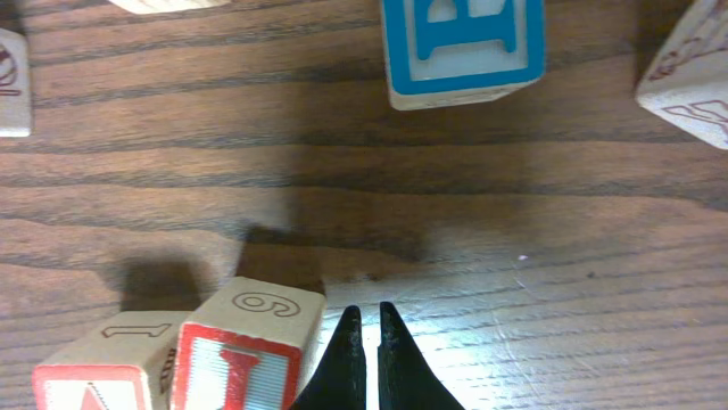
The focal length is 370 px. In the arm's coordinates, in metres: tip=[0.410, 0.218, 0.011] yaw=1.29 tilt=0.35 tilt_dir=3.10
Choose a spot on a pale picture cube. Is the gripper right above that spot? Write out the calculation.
Pale picture cube: at (248, 334)
Going straight down, the gripper lands at: (365, 312)
Error right in the picture ≈ -0.025 m
Error up in the picture ≈ 0.005 m (measured in the arm's xy plane; from this camera angle, the point appears below the landing spot)
Picture right, in the arm's axes = (cos(yaw), sin(yaw)) = (cos(1.29), sin(1.29)) = (0.277, 0.961)
Picture up, in the arm's axes = (-sin(yaw), cos(yaw)) = (-0.961, 0.277)
Move = error right × picture right + error up × picture up = -0.025 × (0.277, 0.961) + 0.005 × (-0.961, 0.277) = (-0.012, -0.023) m
Target = tip + move = (0.410, 0.218) + (-0.012, -0.023) = (0.398, 0.195) m
Distance to move = √((-0.012)² + (-0.023)²) = 0.026 m
Lined up (within 0.02 m)? 0.026 ≥ 0.02, so no
